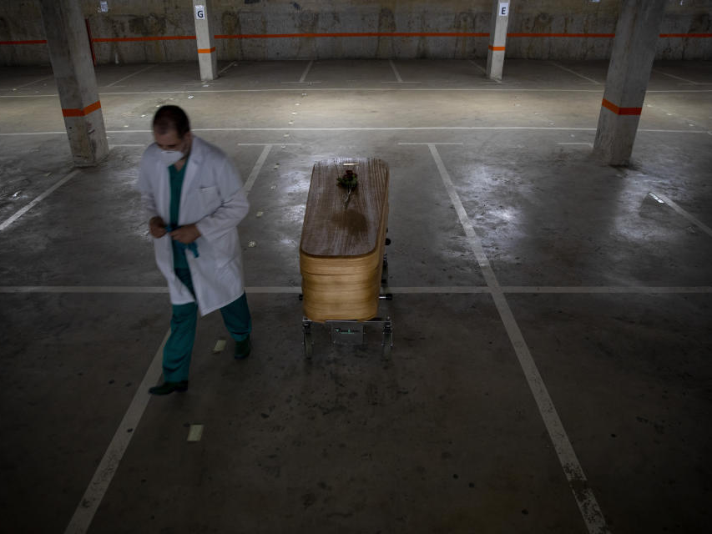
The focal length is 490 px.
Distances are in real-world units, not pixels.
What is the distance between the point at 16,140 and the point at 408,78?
10574 mm

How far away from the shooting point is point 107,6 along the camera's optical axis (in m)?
17.3

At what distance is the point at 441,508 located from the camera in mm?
2819

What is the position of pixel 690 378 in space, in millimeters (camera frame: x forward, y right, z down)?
(3777, 2516, 838)

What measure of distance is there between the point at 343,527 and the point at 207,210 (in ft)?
6.74

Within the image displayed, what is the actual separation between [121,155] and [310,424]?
23.9 feet

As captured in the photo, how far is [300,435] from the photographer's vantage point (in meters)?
3.25

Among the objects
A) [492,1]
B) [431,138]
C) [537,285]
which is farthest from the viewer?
[492,1]

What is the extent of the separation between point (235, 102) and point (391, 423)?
11018 millimetres

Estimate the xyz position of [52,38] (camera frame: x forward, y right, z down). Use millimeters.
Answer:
(7275, -4581, -3442)

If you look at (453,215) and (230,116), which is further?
(230,116)

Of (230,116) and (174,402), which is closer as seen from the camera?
(174,402)

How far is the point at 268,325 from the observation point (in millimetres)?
4342

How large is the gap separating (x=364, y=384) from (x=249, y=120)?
854cm

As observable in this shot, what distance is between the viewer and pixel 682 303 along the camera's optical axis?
4676 millimetres

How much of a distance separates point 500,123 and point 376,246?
26.7ft

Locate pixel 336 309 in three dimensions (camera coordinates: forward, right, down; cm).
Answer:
(360, -14, 32)

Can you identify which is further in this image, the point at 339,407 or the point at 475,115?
the point at 475,115

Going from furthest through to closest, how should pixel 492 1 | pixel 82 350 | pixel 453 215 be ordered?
pixel 492 1
pixel 453 215
pixel 82 350

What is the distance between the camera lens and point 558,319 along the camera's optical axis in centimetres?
443

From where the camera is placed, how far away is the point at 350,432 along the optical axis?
3291 mm

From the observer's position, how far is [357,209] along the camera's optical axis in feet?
13.2

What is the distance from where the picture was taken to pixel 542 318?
175 inches
